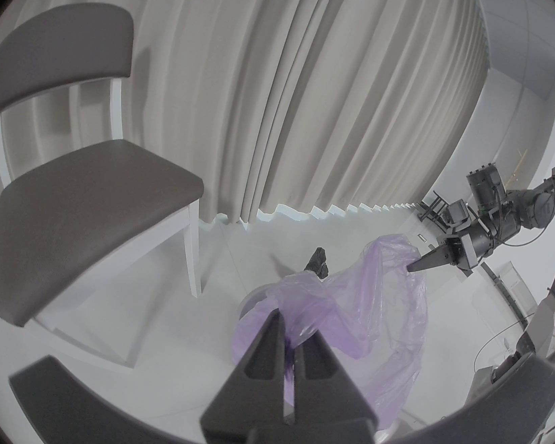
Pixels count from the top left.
From this vantage point, how far off is the spot at pixel <431, 118>? In m, please. Answer: about 1.042 m
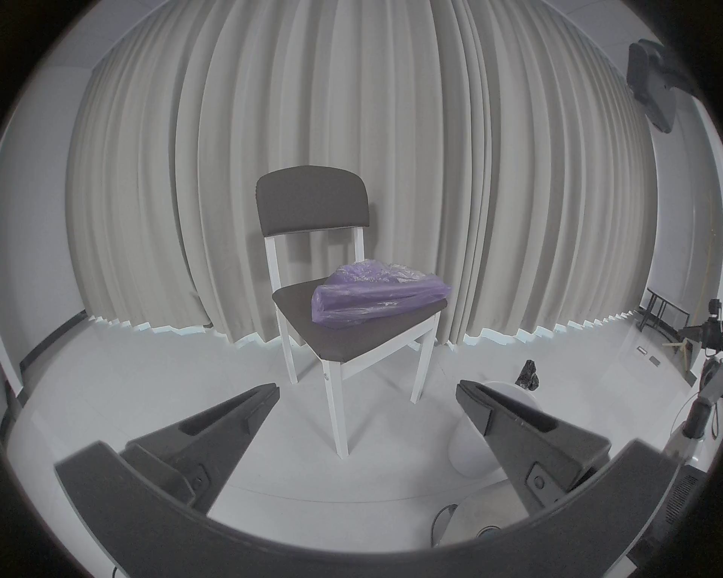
From this vantage point, how far off is the spot at pixel <507, 297>? In m, please. Answer: about 0.959 m
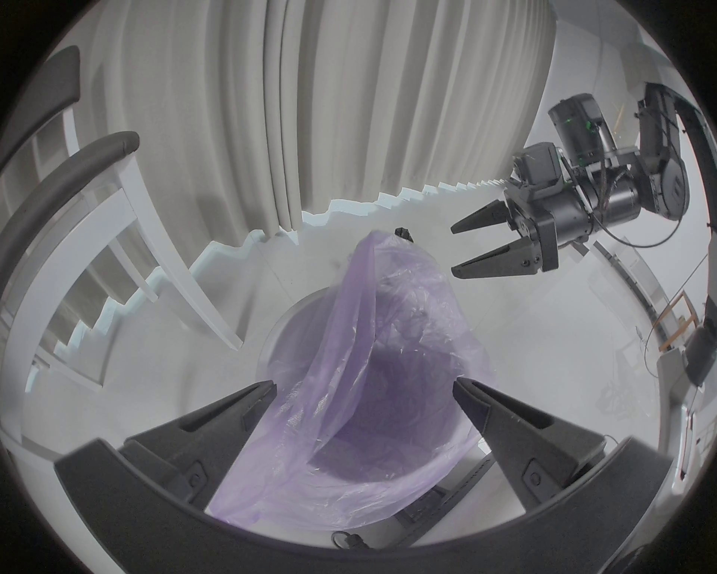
From this vantage point, how far off is the spot at pixel <496, 190>? In m, please. Answer: about 1.613 m
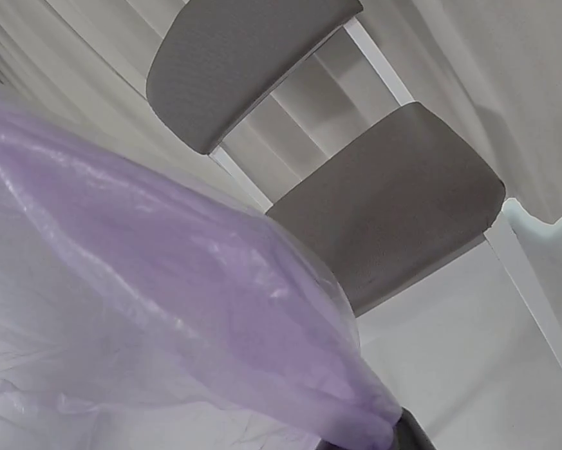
From this vantage point, how far off is the spot at pixel <559, 345>? In m, please. Answer: about 0.331 m
